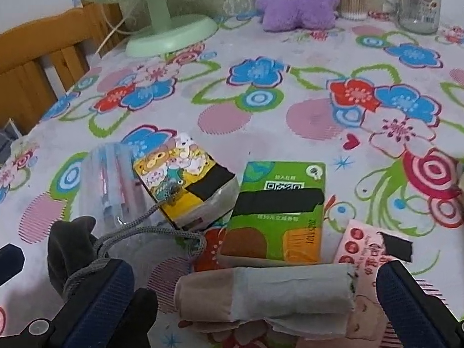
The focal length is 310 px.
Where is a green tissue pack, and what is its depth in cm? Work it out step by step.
Location: (279, 220)
Opposite edges: (235, 207), (323, 214)
Size in pixels = sqrt((323 - 235)^2 + (214 - 207)^2) = 88 px
Real size ≈ 5.1 cm
Depth = focal length * real size / size in pixels = 310 * 5.1 / 88 = 18.0 cm
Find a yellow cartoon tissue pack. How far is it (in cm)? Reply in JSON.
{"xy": [188, 185], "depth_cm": 19.5}
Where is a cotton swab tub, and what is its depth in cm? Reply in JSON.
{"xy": [354, 0], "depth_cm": 45.2}
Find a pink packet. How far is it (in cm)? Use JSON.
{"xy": [361, 249], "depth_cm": 16.2}
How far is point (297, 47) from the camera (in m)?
0.399
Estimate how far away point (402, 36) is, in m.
0.410
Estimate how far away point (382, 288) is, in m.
0.107
